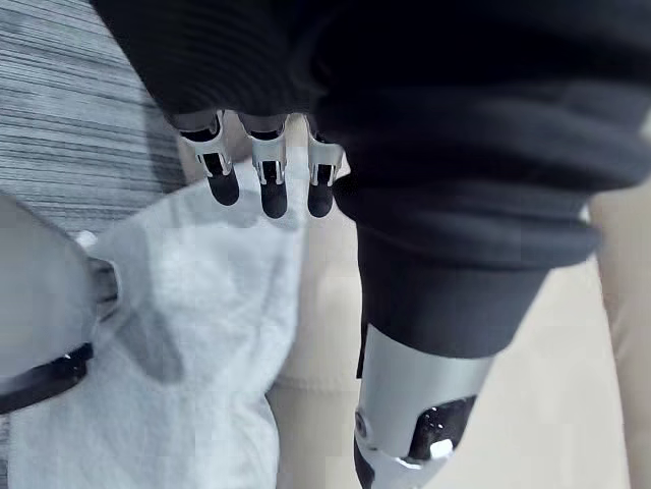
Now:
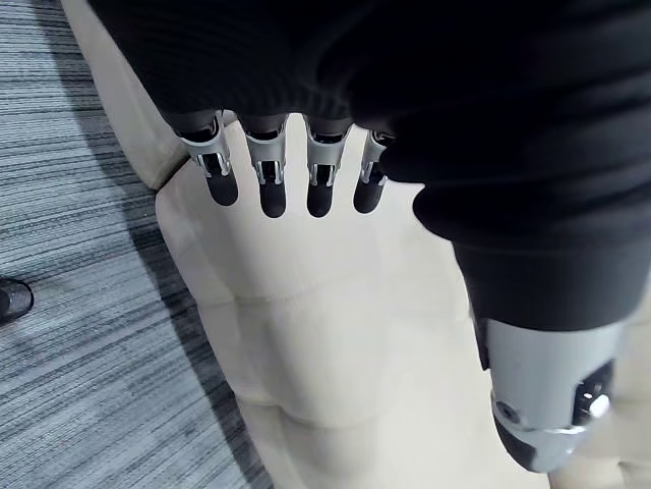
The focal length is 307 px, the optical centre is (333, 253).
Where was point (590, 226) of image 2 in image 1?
on the gripper
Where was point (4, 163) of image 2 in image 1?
[48, 138]
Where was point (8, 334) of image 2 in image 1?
out of view
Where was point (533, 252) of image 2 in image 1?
on the gripper
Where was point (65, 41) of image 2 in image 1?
hidden
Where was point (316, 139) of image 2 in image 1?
on the gripper
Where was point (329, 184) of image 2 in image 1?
on the gripper
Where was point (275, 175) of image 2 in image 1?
on the gripper
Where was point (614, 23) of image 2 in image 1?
on the gripper
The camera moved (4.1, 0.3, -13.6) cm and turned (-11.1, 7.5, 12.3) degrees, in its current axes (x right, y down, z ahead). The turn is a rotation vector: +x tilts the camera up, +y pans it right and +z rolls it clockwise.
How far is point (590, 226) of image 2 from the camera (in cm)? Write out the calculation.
Same point in image 1: it moves with the camera, so can't triangulate
Depth: about 5.0 cm
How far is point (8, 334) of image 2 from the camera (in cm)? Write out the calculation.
Same point in image 1: out of view, so can't triangulate
Depth: about 44.7 cm
